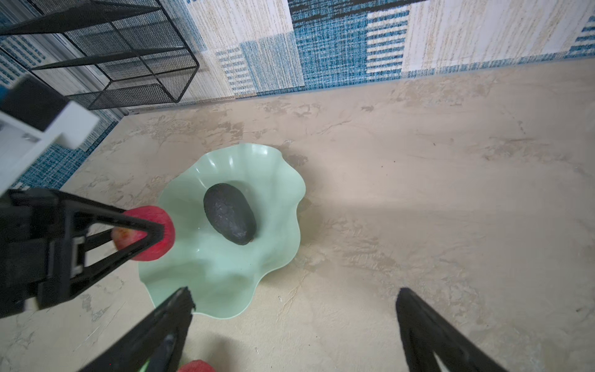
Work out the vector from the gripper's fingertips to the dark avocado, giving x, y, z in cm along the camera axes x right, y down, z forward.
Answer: (-8.3, -1.0, 18.2)
